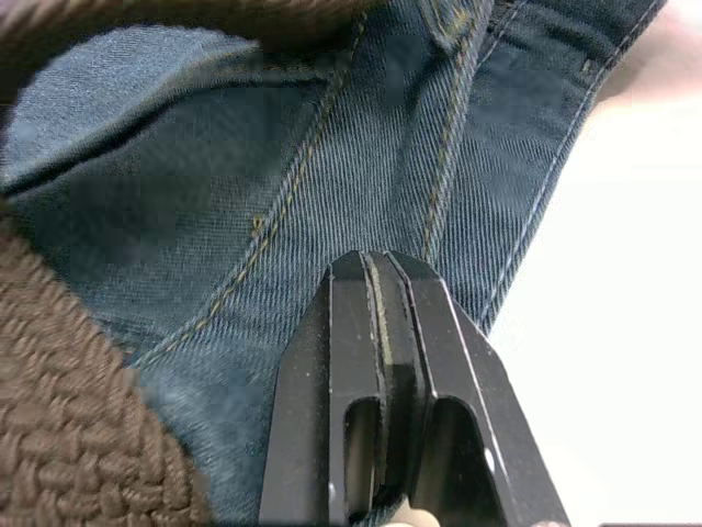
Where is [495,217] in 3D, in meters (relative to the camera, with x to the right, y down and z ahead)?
(0.036, -0.011, 0.106)

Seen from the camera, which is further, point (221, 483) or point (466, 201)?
point (466, 201)

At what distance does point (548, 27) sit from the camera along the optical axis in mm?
155

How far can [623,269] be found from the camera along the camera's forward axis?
0.13m

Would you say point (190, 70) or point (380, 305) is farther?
point (190, 70)

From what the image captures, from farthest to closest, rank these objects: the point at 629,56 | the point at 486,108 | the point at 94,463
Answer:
the point at 629,56 → the point at 486,108 → the point at 94,463

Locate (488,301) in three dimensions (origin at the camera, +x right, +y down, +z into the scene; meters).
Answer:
(0.031, 0.009, 0.099)

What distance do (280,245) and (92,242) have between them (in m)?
0.04

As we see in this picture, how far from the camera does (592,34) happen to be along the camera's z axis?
15.5 cm

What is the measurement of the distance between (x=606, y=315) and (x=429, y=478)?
3.40 inches

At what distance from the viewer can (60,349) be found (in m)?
0.07

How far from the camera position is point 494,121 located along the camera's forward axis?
126mm

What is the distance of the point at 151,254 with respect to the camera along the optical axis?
0.10 metres

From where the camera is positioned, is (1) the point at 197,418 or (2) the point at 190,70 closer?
(1) the point at 197,418

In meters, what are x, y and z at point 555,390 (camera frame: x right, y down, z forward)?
(0.053, 0.032, 0.110)

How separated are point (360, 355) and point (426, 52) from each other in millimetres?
86

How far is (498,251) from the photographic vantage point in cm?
10.3

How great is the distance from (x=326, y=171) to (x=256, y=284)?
0.114 feet

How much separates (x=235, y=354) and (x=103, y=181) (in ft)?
0.18

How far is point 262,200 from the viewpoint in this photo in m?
0.11

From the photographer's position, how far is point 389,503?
0.219 ft

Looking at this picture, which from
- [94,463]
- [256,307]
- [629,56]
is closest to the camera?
[94,463]
